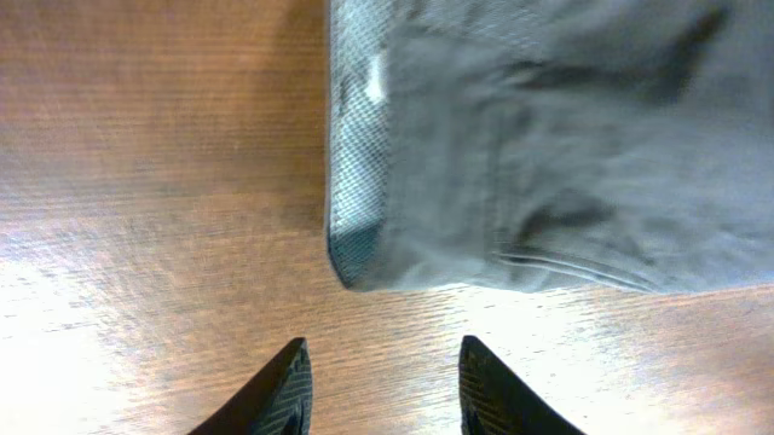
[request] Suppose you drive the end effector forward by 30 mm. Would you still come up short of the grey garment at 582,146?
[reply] yes
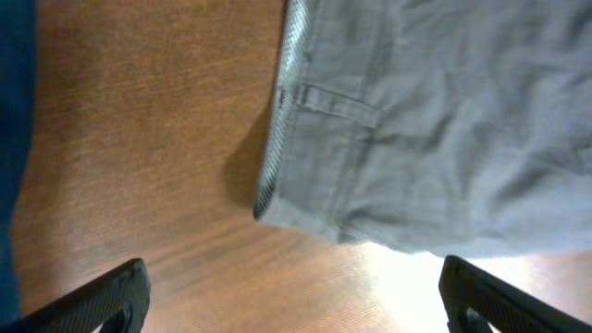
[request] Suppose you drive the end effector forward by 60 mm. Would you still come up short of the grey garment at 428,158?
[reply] yes
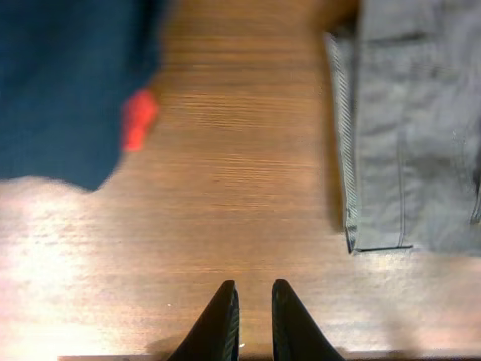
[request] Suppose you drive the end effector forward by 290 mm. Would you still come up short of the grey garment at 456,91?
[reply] no
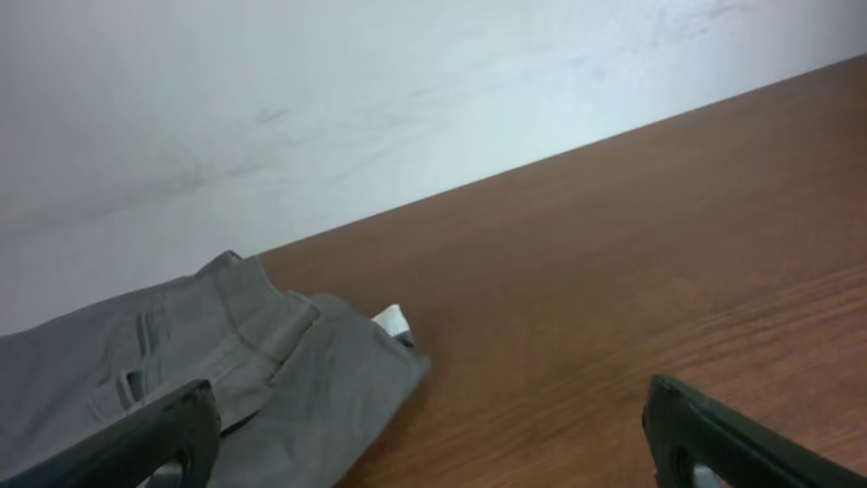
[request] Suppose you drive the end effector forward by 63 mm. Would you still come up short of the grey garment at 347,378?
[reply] yes
